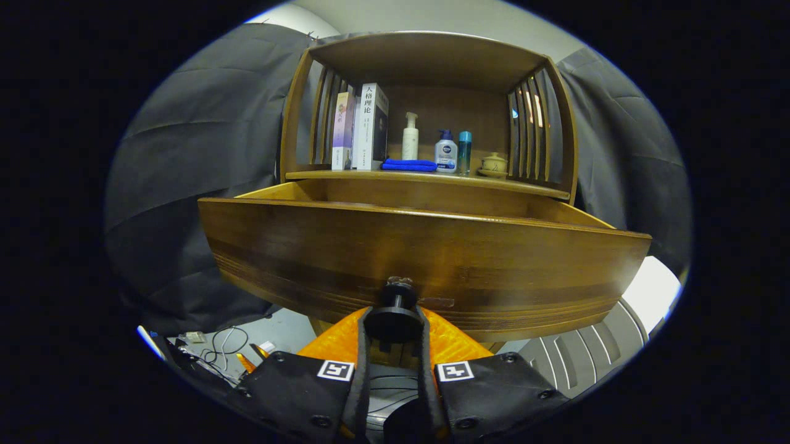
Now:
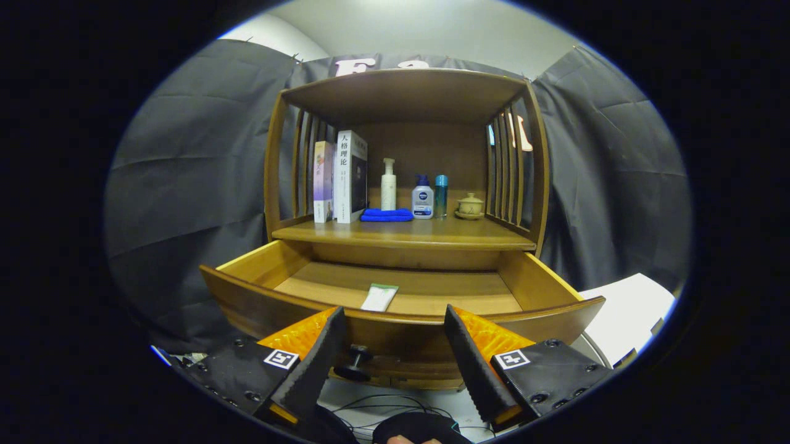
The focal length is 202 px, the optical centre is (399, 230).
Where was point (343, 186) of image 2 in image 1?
[365, 133]
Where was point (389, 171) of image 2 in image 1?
[411, 125]
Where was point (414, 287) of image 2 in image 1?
hidden
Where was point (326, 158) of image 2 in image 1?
[348, 107]
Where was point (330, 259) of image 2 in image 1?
hidden
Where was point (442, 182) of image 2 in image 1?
[466, 138]
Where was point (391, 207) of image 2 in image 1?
[413, 158]
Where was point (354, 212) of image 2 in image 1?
[375, 160]
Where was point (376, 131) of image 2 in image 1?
[398, 92]
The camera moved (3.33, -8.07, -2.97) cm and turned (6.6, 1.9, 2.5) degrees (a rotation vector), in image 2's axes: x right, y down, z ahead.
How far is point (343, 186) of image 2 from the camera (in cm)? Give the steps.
Match in image 1: (365, 133)
Lens distortion: too large to triangulate
Depth by eye ~ 46.4 cm
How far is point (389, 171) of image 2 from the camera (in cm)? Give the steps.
Match in image 1: (411, 125)
Lens distortion: too large to triangulate
Depth by eye ~ 56.5 cm
